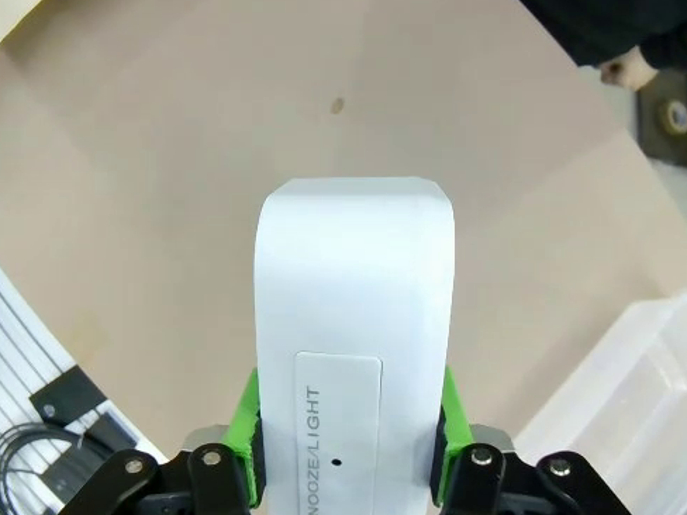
1. Of the two, point x=417, y=289 and point x=227, y=401, which is closest to the camera?
Pretty sure it's point x=417, y=289.
2. does the camera sit more than 0.18m from point x=64, y=116
Reply YES or NO.
YES
3. Range to point x=437, y=387?
That's 0.117m.
